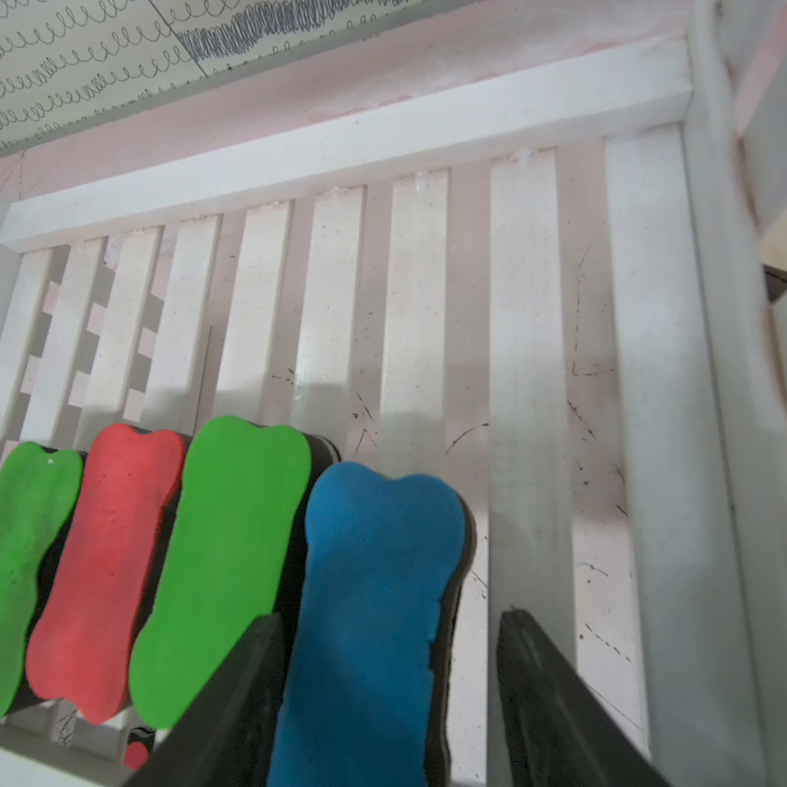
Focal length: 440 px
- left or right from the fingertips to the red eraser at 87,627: left
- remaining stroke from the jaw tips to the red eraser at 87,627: 1.5 centimeters
